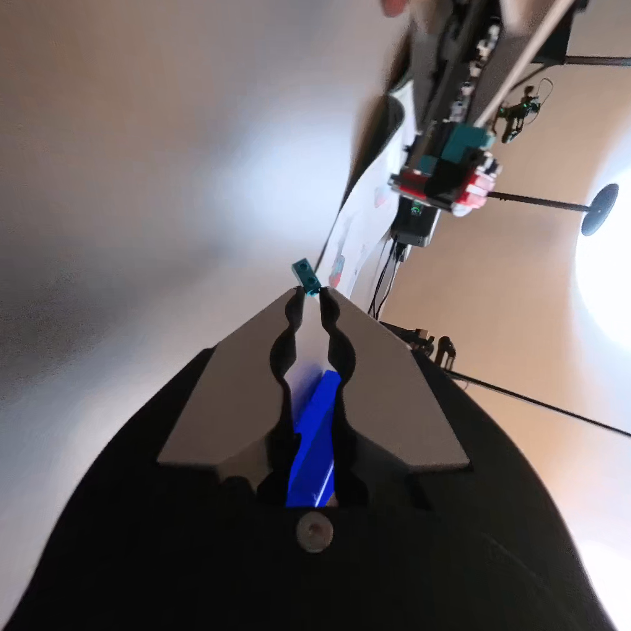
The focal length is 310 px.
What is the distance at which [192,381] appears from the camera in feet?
0.272

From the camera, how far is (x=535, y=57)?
103.5 centimetres

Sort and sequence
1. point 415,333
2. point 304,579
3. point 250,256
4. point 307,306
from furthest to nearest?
point 415,333 > point 307,306 > point 250,256 > point 304,579

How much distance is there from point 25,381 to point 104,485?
4.0cm

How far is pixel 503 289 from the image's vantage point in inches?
105.77

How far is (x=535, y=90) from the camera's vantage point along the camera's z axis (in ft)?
10.541

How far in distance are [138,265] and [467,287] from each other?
3.032 meters

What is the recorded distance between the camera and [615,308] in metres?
2.436

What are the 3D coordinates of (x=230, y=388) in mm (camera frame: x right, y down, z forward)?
(-23, 20, 81)

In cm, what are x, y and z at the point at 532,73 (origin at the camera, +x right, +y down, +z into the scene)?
(149.9, -166.5, 217.1)

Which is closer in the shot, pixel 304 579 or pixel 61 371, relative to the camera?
pixel 304 579

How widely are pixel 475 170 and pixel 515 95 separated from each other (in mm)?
3524

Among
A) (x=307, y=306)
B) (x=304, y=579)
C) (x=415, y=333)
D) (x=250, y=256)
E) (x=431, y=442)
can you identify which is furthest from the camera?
(x=415, y=333)

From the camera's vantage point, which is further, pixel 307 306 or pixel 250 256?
pixel 307 306

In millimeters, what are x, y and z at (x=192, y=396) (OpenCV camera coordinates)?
(-32, 21, 79)

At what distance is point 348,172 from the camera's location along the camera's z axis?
24.3 cm

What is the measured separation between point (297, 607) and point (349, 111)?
247mm

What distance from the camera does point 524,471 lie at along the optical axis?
64mm

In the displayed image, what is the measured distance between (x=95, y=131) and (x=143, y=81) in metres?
0.020

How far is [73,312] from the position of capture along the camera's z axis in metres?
0.083

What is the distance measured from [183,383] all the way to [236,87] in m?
0.105

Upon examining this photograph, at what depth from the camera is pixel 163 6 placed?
0.083m

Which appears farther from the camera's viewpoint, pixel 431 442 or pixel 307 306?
pixel 307 306
